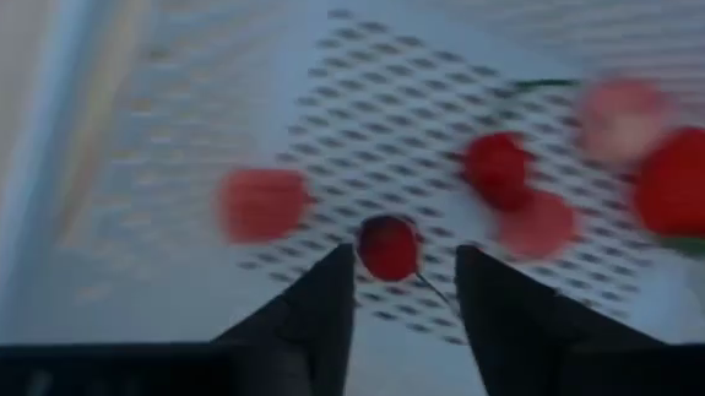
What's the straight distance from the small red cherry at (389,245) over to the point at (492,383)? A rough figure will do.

3 in

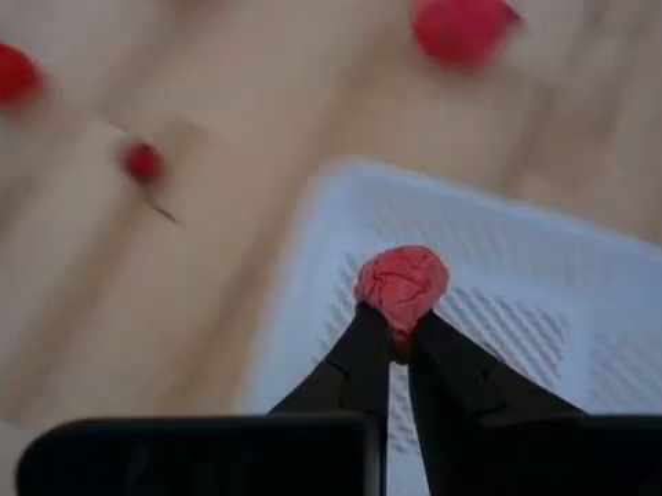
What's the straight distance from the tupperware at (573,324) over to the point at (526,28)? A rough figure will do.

9 in

